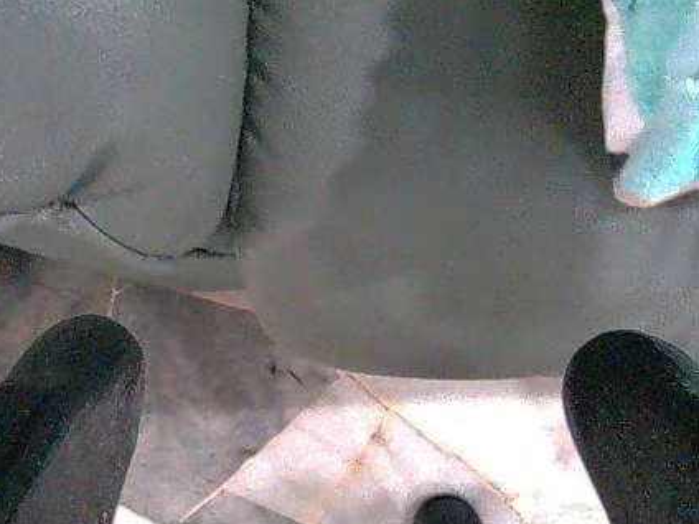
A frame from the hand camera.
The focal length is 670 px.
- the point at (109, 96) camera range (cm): 18.0
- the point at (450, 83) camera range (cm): 23.1
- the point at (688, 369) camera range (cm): 8.5
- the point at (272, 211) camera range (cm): 24.8
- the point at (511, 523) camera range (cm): 62.5
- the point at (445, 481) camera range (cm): 63.5
